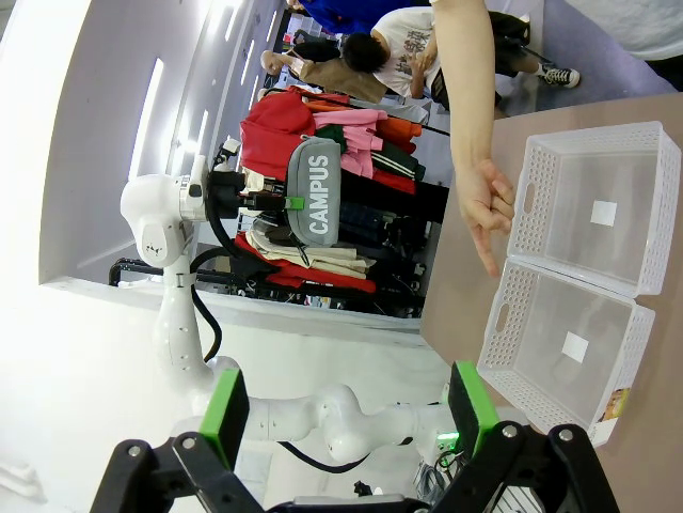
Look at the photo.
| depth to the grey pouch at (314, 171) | 70.6 cm |
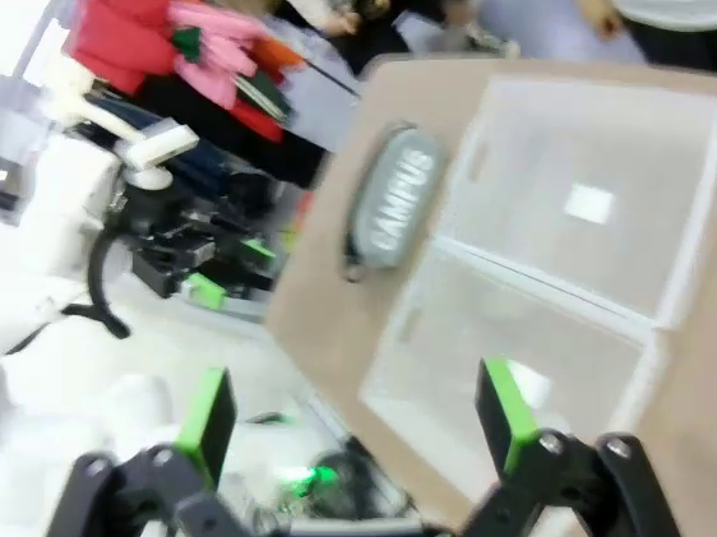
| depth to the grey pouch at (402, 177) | 65.0 cm |
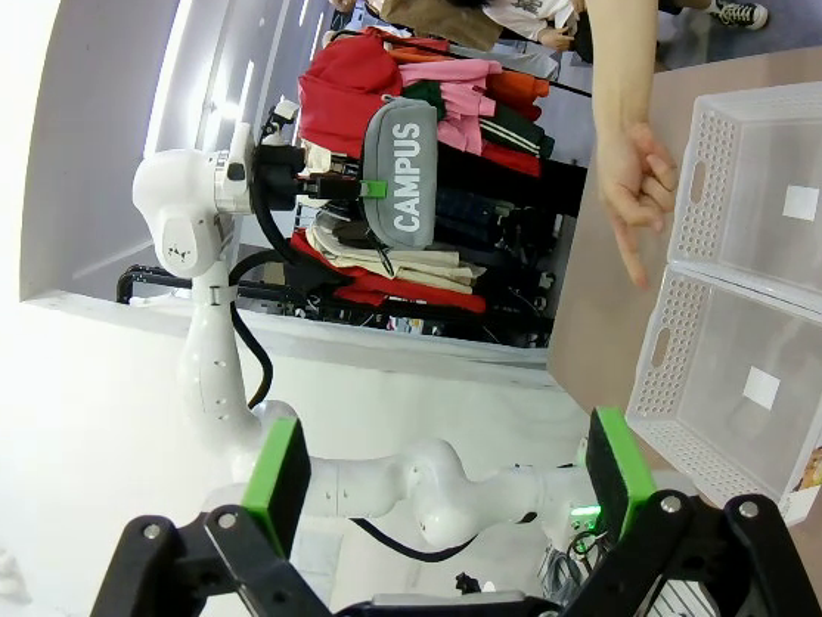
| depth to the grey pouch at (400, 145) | 70.6 cm |
